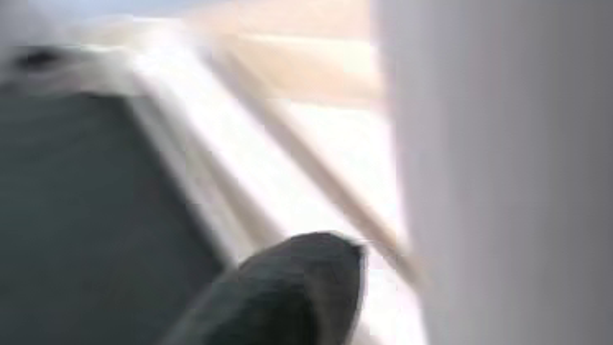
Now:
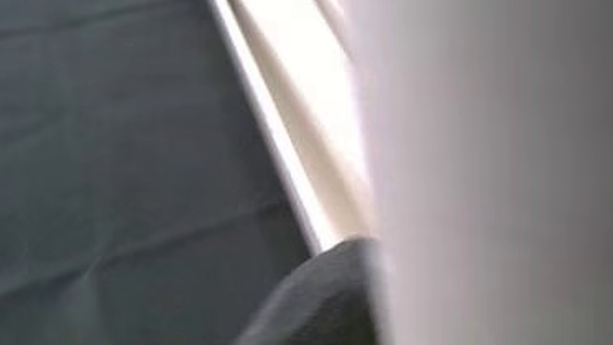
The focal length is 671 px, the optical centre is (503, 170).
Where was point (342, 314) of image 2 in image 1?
on the gripper
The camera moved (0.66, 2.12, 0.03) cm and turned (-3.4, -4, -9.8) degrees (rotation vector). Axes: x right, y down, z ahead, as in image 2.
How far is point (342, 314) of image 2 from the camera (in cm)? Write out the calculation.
In image 1: it moves with the camera, so can't triangulate
Estimated depth ≈ 7.5 cm
